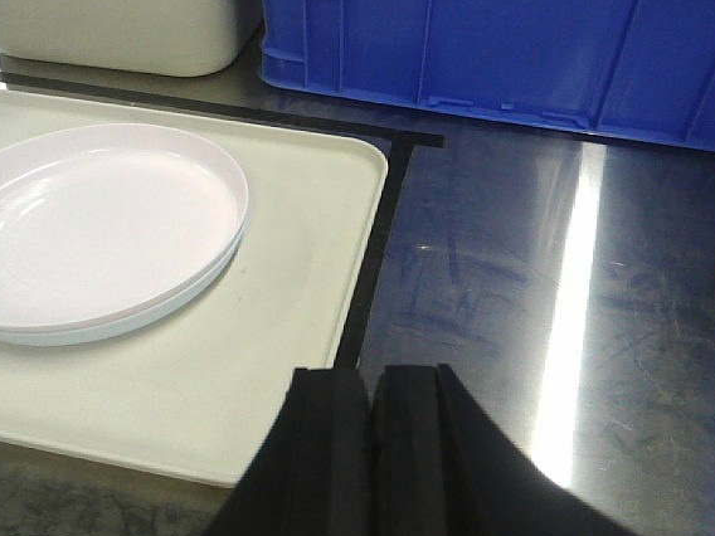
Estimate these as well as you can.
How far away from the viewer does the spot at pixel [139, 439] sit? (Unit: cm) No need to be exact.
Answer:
29
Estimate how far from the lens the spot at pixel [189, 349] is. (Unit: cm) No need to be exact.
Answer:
32
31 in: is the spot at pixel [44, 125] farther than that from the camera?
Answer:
Nope.
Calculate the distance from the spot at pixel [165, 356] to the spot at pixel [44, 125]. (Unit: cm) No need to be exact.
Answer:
25
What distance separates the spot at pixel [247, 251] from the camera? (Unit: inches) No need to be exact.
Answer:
15
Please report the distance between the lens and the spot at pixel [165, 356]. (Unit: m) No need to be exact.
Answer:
0.32
